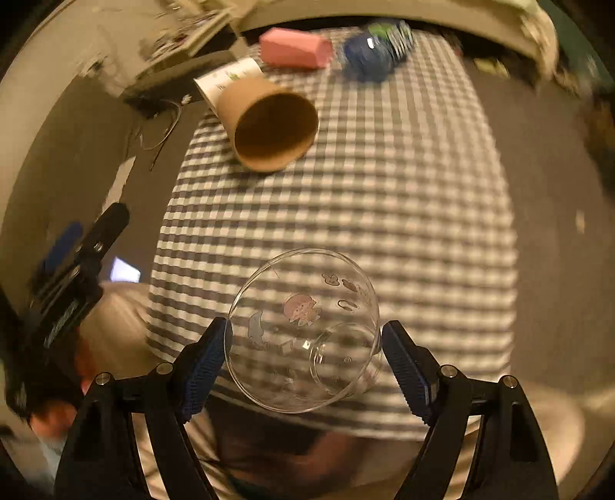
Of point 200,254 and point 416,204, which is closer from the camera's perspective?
point 416,204

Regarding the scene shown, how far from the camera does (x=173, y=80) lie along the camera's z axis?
0.561 meters

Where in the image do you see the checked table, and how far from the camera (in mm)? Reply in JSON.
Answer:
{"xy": [403, 215], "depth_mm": 197}

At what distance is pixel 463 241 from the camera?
0.178 meters

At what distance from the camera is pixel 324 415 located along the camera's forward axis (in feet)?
0.579

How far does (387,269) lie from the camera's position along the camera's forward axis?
191mm

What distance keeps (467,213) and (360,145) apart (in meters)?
0.126

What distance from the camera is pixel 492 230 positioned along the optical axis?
0.561 ft

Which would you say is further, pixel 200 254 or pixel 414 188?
pixel 200 254

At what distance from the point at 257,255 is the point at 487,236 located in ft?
0.725

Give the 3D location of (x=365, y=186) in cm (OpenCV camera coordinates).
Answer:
(5.4, -6.7, 21.1)

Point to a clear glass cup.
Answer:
[303, 331]

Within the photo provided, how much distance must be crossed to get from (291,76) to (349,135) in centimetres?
15.9

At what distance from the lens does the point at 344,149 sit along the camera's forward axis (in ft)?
0.739

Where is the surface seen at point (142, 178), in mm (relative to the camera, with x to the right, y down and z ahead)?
(-555, -270, 623)

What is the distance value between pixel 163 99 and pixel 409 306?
3.414 ft

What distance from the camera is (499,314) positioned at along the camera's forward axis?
0.155 m

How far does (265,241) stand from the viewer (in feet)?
0.738

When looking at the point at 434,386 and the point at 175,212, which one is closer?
the point at 434,386
